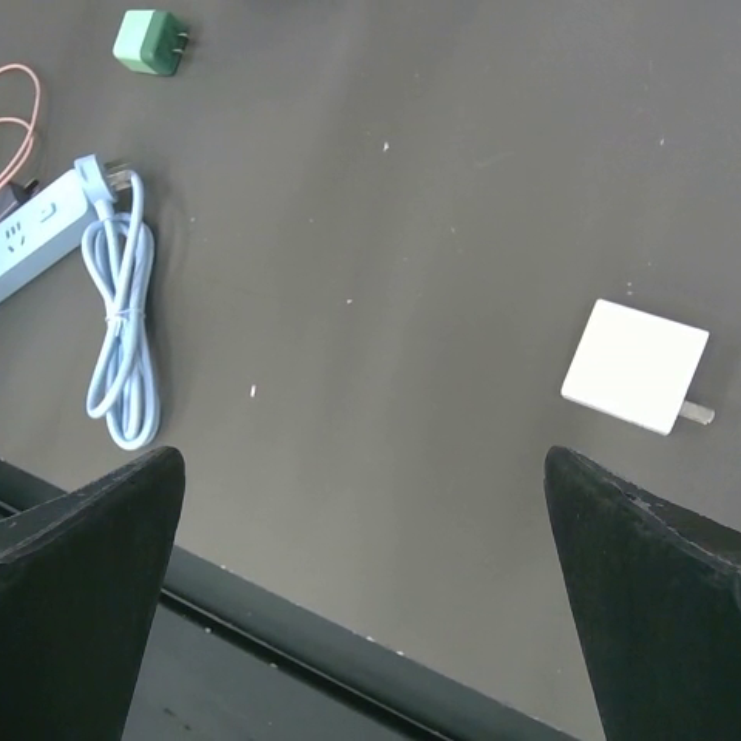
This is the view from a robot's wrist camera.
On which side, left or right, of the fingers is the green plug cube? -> left
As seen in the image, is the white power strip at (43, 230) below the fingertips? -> no
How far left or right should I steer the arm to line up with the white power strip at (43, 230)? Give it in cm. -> 25.4 cm left
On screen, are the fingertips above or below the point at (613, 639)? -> above
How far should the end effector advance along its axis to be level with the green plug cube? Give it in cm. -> ~40.7 cm
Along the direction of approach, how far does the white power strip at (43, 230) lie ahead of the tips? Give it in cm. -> ~30.5 cm
